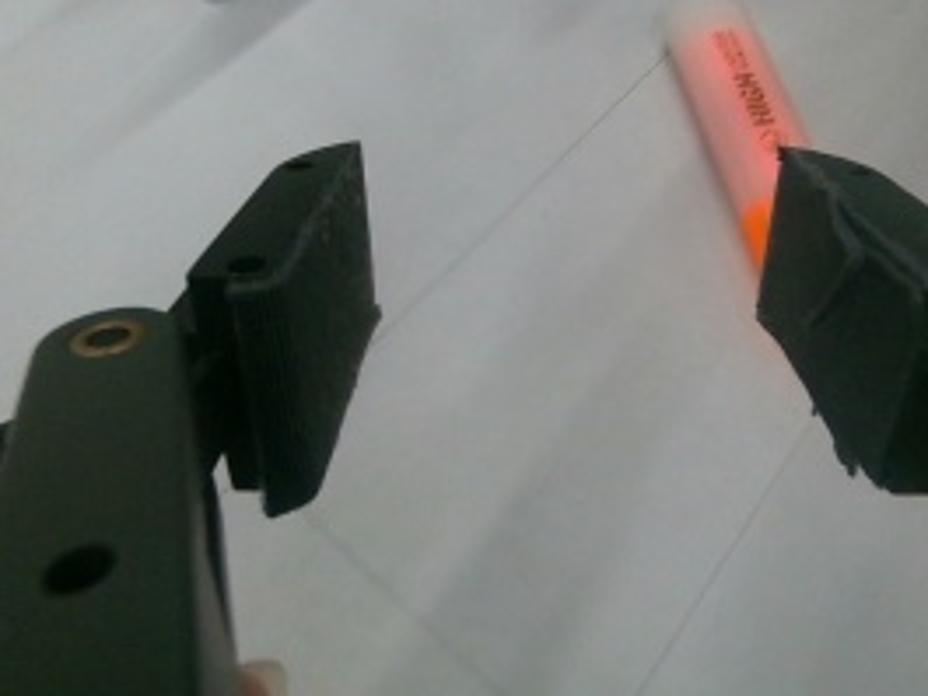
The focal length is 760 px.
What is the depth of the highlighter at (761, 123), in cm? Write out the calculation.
True size ≈ 2.4 cm
Endpoints: (706, 145), (794, 110)
Size in the image = sqrt((794 - 706)^2 + (145 - 110)^2) = 95 px
Depth = focal length * true size / size in the image = 760 * 2.4 / 95 = 19.2 cm
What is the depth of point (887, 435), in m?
0.082
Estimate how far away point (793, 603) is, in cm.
14.9
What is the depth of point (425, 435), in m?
0.170
